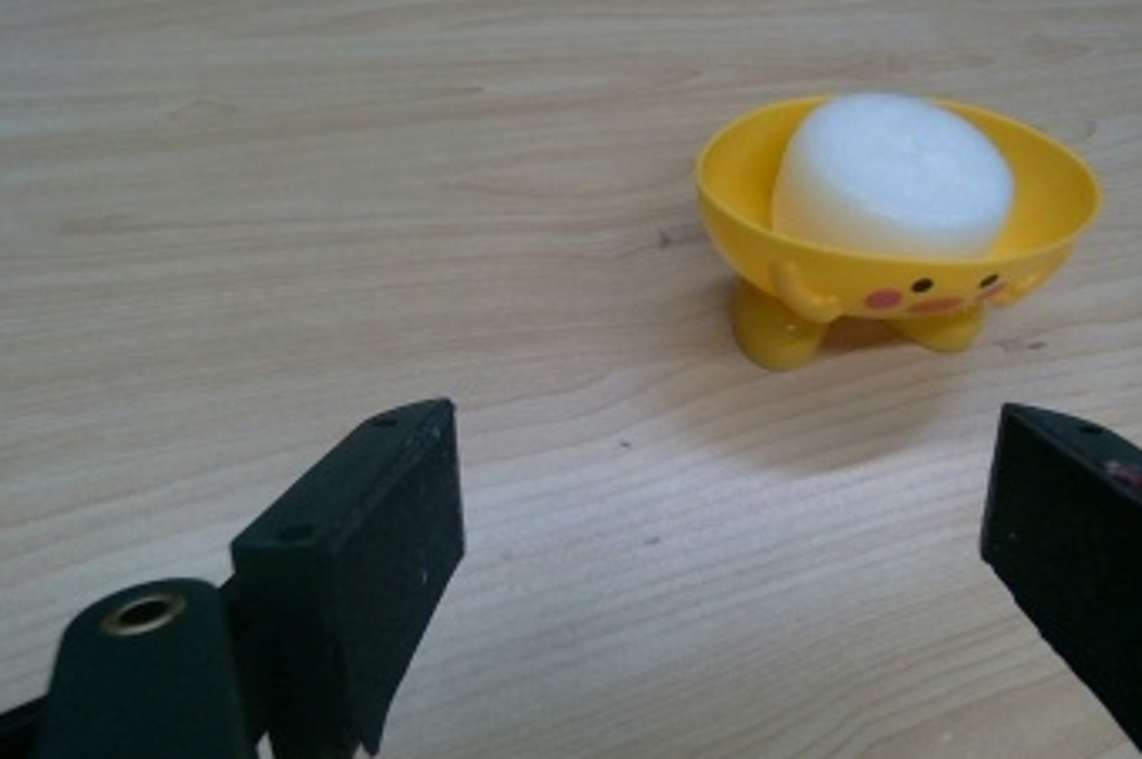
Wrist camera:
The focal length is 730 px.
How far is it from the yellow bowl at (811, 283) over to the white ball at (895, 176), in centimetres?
3.6

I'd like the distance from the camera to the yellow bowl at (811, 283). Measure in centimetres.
19.7

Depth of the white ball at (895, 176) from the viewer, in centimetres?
19.6

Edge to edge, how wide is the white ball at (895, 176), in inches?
2.5

